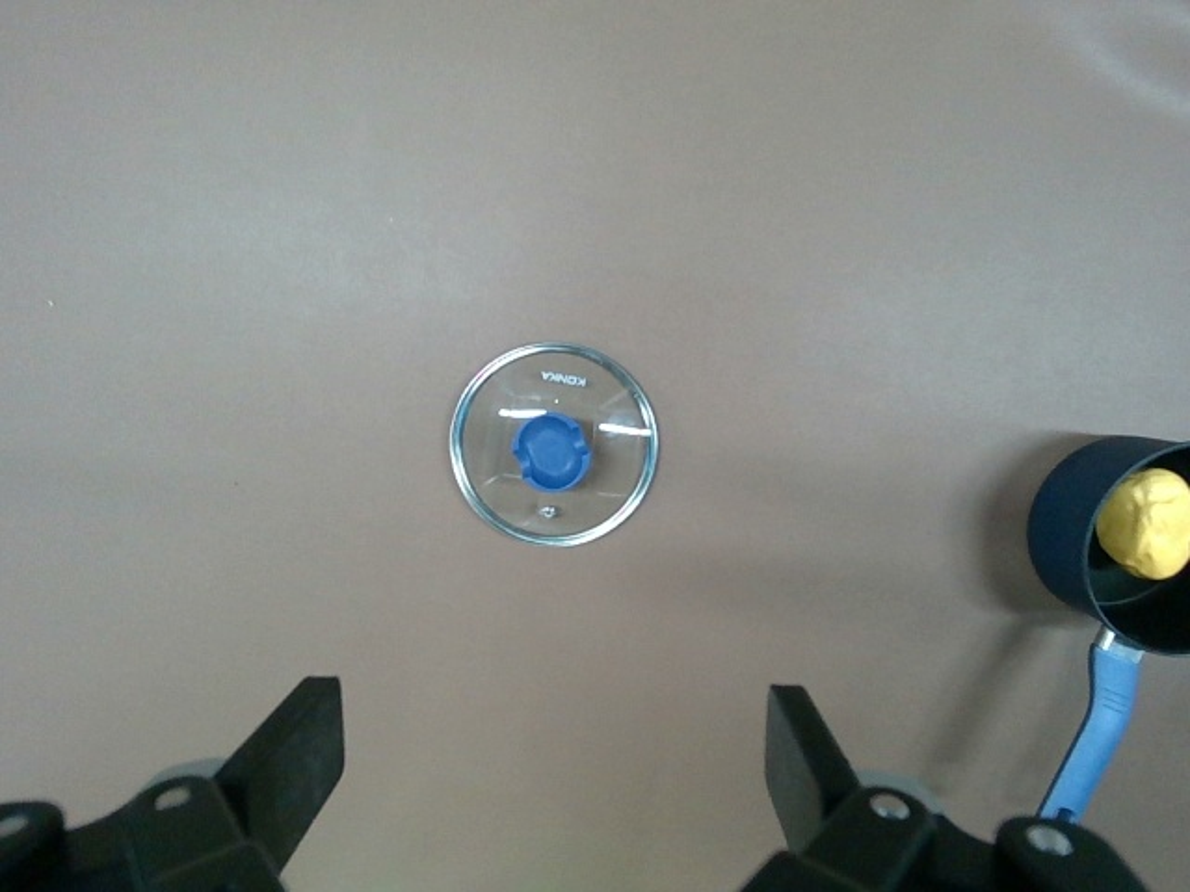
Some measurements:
- Looking from the camera, where would a wedge on the blue handle stop it from drifting sideways into the blue knob, right or left? Return JSON.
- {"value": "left"}
- If this image loads line by line from the bottom up, which of the blue knob or the blue handle appears on screen first? Return JSON.
- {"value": "the blue handle"}
- If the picture loses rows of pixels from its bottom, does the blue knob outlast the blue handle? Return JSON.
- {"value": "yes"}
- The arm nudges the blue handle directly toward the blue knob. In which image direction does the blue handle move, left or right? Return JSON.
- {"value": "left"}
